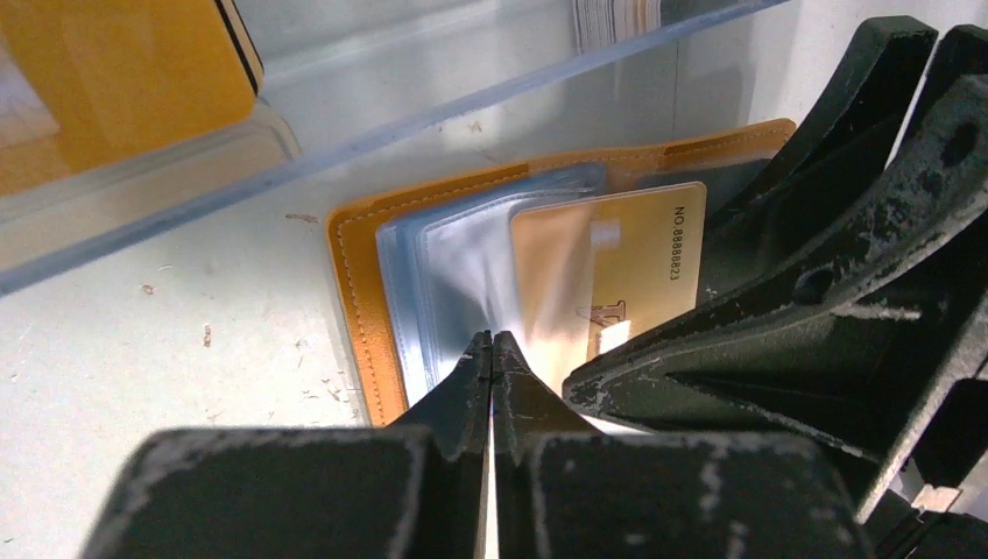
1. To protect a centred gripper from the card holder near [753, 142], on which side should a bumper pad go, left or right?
Right
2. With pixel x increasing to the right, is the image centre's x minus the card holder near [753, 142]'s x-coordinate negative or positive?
Negative
